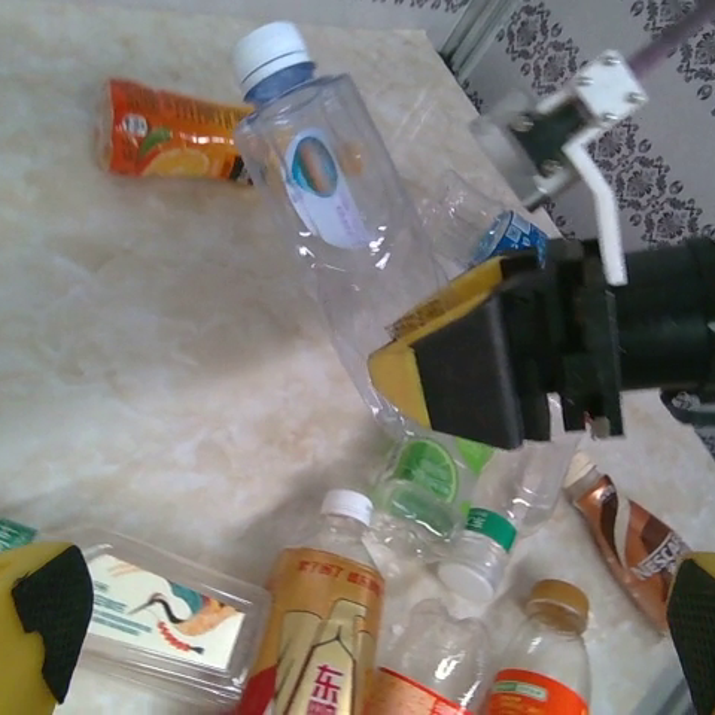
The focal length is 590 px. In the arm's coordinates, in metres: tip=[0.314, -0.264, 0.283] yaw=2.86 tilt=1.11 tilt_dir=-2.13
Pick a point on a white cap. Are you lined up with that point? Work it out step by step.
White cap: at (270, 48)
Spot straight below the gripper: (143, 679)
Gap right in the picture ≈ -0.025 m, ignoring height (the point only appears right of the landing spot because of the viewpoint)
Gap up in the picture ≈ 0.206 m
Picture right, in the arm's axes = (cos(yaw), sin(yaw)) = (cos(2.86), sin(2.86)) = (-0.961, 0.278)
Picture up, in the arm's axes = (-sin(yaw), cos(yaw)) = (-0.278, -0.961)
Move = gap right × picture right + gap up × picture up = -0.025 × (-0.961, 0.278) + 0.206 × (-0.278, -0.961) = (-0.033, -0.205) m
New position = tip + move = (0.314, -0.264) + (-0.033, -0.205) = (0.281, -0.469) m
Distance to move = √((-0.033)² + (-0.205)²) = 0.208 m
Lined up (within 0.02 m)? 0.208 ≥ 0.02, so no
